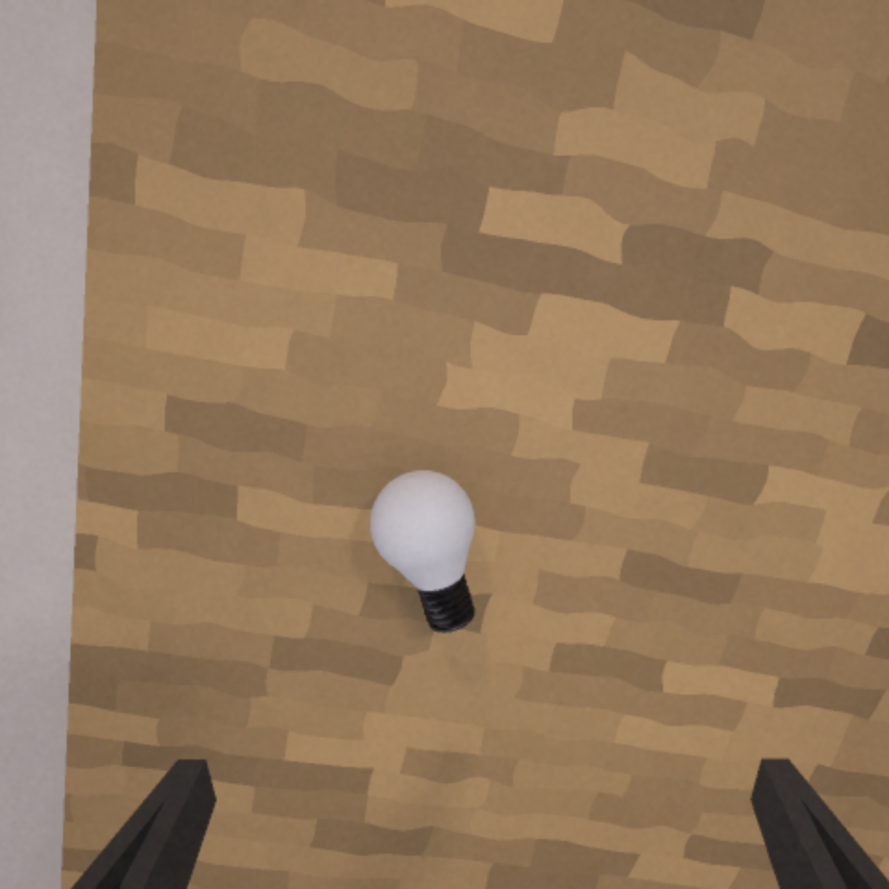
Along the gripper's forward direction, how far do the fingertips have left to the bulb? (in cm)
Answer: 5.9
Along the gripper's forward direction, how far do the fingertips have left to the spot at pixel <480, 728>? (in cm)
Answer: 7.3
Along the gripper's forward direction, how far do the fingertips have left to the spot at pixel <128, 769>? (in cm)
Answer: 6.6
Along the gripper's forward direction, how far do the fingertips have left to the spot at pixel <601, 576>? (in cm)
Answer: 8.2
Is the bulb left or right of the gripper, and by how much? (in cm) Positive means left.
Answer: 1.2
